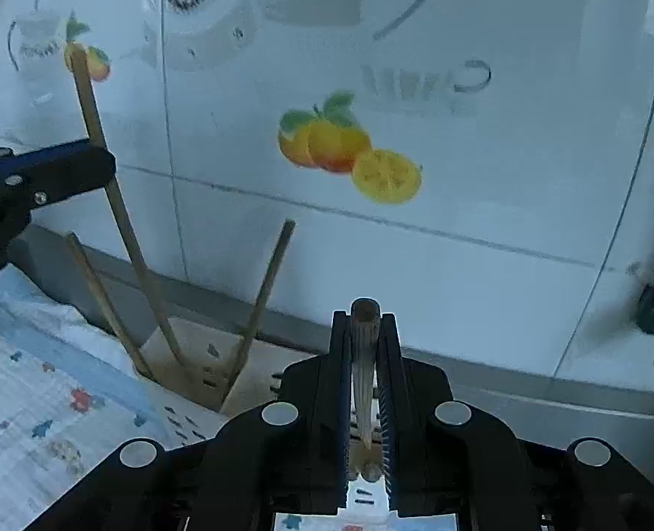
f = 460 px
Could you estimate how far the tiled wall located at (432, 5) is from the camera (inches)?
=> 8.5 inches
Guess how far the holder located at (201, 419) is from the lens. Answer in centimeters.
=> 28.0 centimeters
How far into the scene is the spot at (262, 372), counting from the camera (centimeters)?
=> 32.3 centimeters
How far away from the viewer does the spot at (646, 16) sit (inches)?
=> 6.8 inches
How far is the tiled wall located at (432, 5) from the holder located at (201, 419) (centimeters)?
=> 28.9 centimeters
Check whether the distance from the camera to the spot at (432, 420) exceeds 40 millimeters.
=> yes
